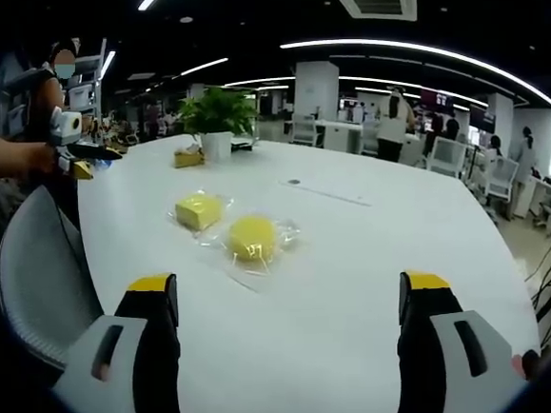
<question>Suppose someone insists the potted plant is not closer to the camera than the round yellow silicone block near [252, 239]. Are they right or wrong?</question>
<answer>Right.</answer>
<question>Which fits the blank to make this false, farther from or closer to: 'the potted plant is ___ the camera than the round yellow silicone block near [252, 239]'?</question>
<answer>Closer to.</answer>
